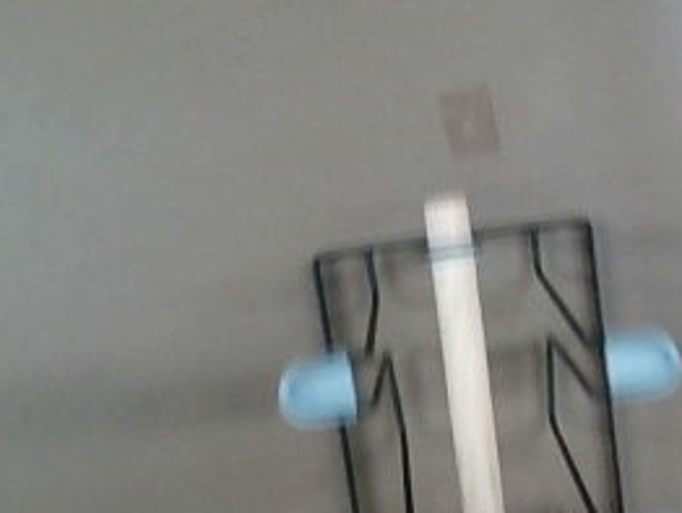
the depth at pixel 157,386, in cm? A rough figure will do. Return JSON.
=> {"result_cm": 50}
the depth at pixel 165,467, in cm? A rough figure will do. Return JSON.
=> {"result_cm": 50}
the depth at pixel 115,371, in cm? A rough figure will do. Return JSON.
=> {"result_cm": 50}
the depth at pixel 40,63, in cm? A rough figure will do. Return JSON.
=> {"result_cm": 50}
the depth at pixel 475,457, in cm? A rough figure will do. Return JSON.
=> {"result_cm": 33}
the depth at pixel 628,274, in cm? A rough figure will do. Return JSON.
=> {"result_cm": 47}
